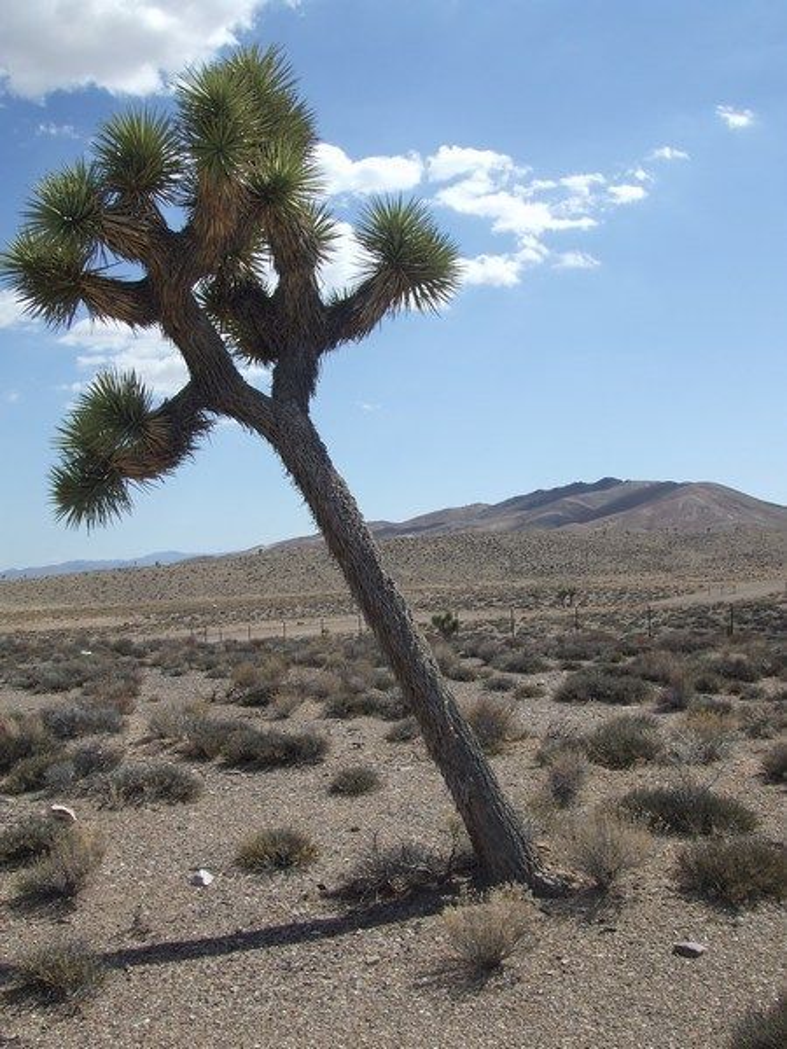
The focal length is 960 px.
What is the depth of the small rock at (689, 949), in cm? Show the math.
Edges: (673, 947), (706, 952)
True span: about 21.5 cm
Span in pixels = sqrt((706 - 673)^2 + (952 - 947)^2) = 33 px
Distance from the camera = focal length * true span / span in pixels = 960 * 21.5 / 33 = 625.5 cm
